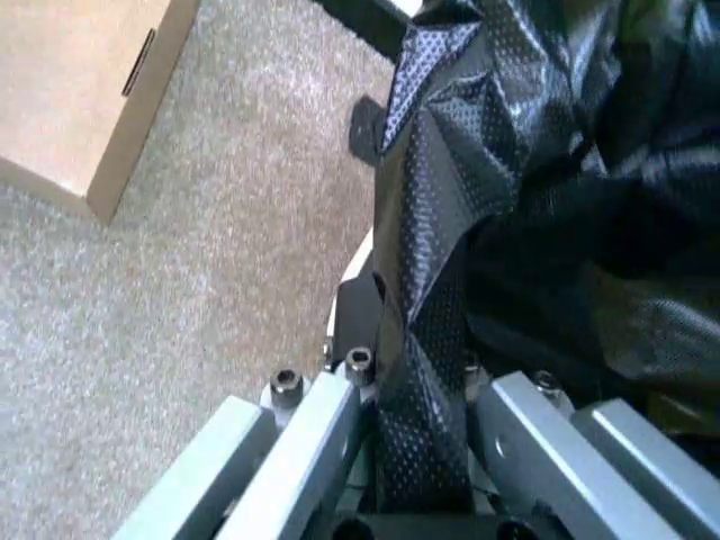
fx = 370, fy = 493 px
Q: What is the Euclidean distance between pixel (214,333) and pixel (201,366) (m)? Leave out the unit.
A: 0.024
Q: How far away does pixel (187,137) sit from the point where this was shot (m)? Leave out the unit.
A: 0.346
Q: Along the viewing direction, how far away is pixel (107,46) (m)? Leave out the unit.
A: 0.276
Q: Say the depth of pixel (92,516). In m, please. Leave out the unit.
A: 0.278
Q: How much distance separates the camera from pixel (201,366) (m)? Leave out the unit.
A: 0.322
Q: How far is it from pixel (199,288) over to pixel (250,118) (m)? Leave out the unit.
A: 0.140
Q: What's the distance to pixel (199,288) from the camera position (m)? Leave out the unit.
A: 0.331
